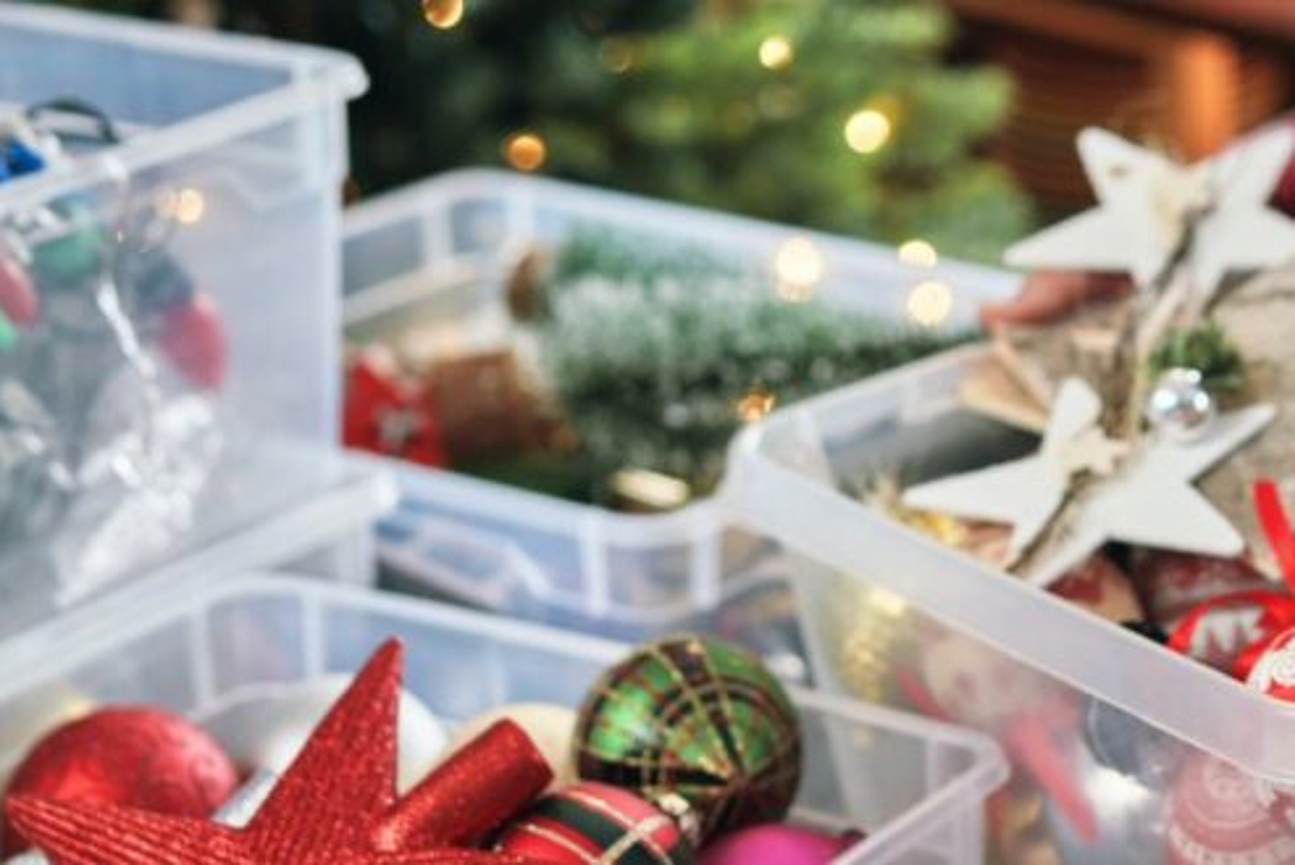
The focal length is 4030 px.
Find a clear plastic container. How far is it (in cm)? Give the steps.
Location: (460, 306)
Endpoints: (395, 466), (1004, 274)
Apparent size = √((1004 - 395)² + (466 - 274)²) = 639 px
Actual size ≈ 28.5 cm
Distance = focal length · actual size / apparent size = 4030 · 28.5 / 639 = 179.7 cm
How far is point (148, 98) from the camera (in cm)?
148.2
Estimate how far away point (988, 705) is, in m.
1.322
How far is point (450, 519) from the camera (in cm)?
162.6
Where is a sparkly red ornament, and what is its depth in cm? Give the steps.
Location: (122, 769)
Endpoints: (6, 782), (227, 755)
Apparent size = √((227 - 6)² + (782 - 755)²) = 223 px
Actual size ≈ 7.2 cm
Distance = focal length · actual size / apparent size = 4030 · 7.2 / 223 = 130.1 cm
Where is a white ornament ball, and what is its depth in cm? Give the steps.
Location: (303, 711)
Endpoints: (206, 721), (450, 740)
Apparent size = √((450 - 206)² + (740 - 721)²) = 245 px
Actual size ≈ 8.5 cm
Distance = focal length · actual size / apparent size = 4030 · 8.5 / 245 = 139.8 cm
